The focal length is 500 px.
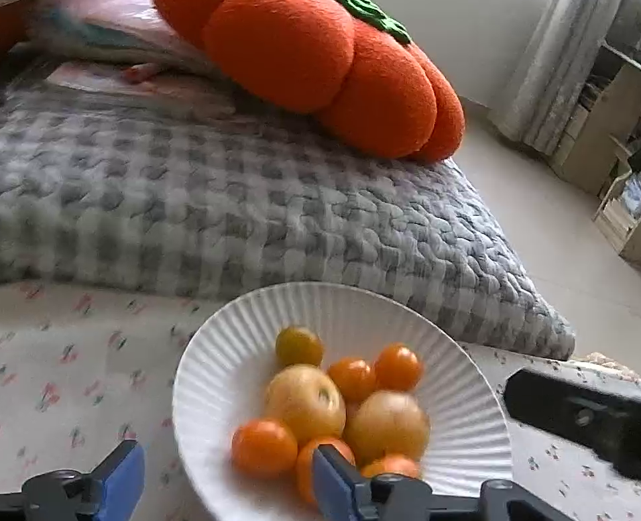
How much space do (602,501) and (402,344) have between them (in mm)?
242

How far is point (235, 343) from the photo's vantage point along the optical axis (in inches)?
11.85

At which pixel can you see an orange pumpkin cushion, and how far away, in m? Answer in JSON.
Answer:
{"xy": [310, 48], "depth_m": 0.397}

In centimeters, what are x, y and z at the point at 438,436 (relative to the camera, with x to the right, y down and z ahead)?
(8.1, 11.2, 30.9)

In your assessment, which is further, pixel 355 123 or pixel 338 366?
pixel 355 123

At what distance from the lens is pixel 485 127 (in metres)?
2.374

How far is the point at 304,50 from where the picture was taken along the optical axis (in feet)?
1.300

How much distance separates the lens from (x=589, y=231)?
1856 mm

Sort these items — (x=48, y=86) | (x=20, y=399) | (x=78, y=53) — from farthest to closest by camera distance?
1. (x=78, y=53)
2. (x=48, y=86)
3. (x=20, y=399)

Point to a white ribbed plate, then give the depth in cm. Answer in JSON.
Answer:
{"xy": [464, 417], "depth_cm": 31.6}

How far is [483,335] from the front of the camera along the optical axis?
428 mm

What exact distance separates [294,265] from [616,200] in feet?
6.494

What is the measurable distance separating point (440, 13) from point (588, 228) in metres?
1.146

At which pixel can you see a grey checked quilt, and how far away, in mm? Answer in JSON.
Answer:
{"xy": [176, 202], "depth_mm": 350}

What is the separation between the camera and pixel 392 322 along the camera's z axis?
356mm

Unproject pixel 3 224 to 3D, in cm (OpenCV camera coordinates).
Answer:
(-21.9, -3.2, 30.0)

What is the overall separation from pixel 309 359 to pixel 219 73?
353mm

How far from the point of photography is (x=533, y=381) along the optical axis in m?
0.153

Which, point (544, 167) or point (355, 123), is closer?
point (355, 123)

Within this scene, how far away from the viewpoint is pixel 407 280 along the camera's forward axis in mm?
400
